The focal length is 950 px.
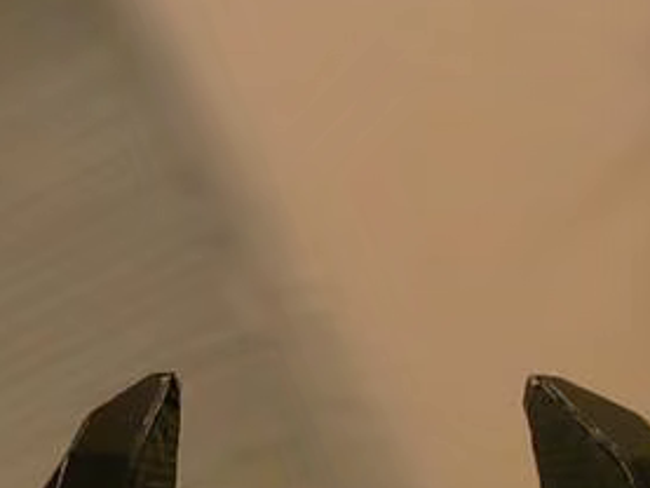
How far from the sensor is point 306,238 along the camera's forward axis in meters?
0.519

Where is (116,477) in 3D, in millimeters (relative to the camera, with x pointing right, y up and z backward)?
(-19, -21, -84)

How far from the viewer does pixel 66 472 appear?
0.084 m

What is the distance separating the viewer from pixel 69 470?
0.084 m

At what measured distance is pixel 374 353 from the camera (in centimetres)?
46.4

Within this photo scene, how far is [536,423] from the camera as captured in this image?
0.370ft

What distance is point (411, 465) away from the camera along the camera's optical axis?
1.378 ft

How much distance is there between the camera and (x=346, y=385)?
0.463 m

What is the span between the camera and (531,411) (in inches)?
4.54

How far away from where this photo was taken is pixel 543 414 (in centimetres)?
11.0
